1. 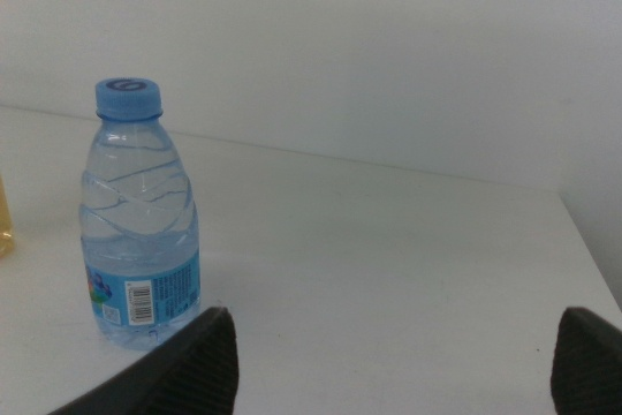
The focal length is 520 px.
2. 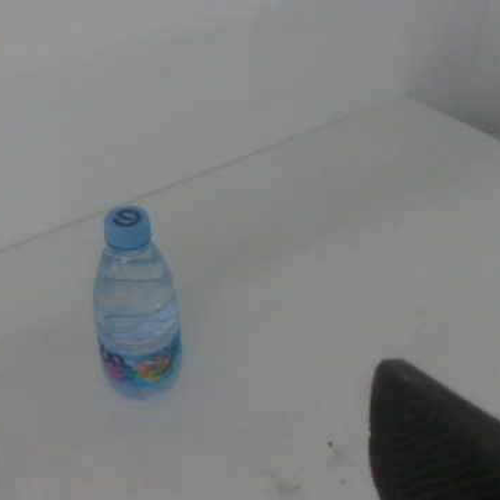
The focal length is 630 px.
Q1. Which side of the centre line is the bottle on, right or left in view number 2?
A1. left

